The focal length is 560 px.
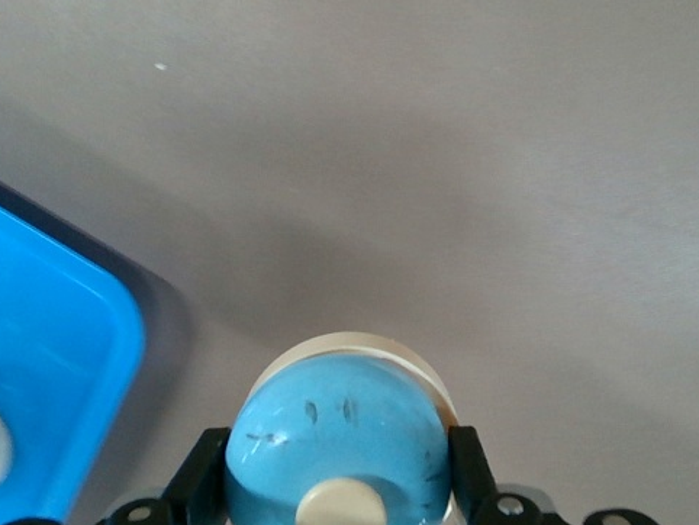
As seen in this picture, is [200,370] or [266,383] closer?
[266,383]

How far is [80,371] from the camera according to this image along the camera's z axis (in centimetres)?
33.1

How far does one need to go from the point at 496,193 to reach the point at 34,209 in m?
0.26

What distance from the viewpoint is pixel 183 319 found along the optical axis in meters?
0.32

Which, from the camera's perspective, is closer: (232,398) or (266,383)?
(266,383)

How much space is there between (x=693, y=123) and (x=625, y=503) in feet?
0.63

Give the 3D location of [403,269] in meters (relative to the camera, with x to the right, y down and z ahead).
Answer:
(0.028, 0.003, 0.287)

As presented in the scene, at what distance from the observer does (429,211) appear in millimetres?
280

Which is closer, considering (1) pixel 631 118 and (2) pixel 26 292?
(1) pixel 631 118

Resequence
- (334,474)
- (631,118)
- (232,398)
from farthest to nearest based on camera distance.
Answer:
(232,398) > (631,118) > (334,474)

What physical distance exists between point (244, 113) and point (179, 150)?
4.1 centimetres

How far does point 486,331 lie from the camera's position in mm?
283

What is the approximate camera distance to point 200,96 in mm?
295

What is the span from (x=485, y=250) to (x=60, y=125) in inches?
9.46

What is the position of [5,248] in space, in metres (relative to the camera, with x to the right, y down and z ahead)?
(-0.197, -0.008, 0.328)

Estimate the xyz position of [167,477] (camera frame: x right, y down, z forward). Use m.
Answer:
(-0.105, 0.125, 0.332)

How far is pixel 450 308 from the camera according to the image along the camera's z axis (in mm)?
285

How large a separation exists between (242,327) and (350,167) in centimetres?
10.4

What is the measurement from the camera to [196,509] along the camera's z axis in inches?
4.97

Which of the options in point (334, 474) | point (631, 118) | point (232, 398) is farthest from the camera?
point (232, 398)

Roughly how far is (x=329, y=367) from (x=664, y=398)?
0.21 m

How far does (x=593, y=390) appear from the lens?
276 mm

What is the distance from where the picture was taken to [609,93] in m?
0.26
